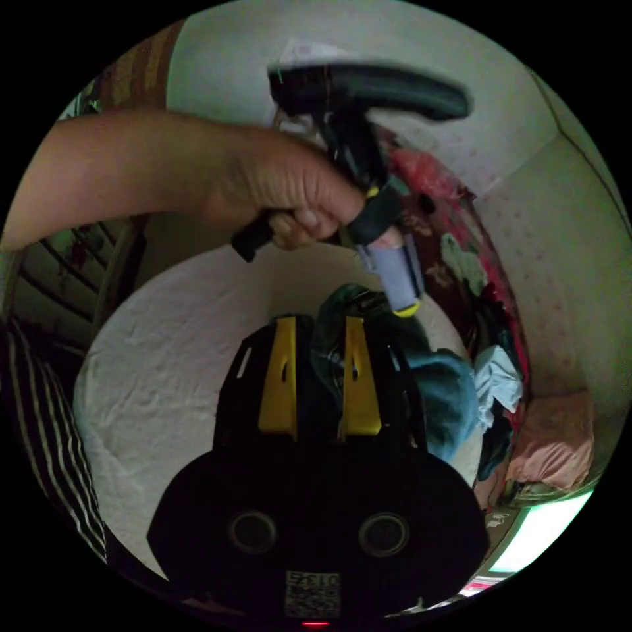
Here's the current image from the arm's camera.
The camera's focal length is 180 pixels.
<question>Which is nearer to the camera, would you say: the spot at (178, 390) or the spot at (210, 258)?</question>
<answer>The spot at (178, 390)</answer>
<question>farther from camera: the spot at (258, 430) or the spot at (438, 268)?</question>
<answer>The spot at (438, 268)</answer>
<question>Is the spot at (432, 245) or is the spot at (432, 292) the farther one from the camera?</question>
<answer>The spot at (432, 245)</answer>
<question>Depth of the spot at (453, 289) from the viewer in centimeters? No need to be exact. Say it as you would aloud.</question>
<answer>Sixty-three centimetres</answer>
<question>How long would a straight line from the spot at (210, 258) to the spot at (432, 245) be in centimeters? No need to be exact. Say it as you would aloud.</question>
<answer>Eighty-three centimetres</answer>
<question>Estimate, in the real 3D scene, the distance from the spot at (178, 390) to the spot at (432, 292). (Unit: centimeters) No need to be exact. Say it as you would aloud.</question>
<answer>Seventy-four centimetres</answer>
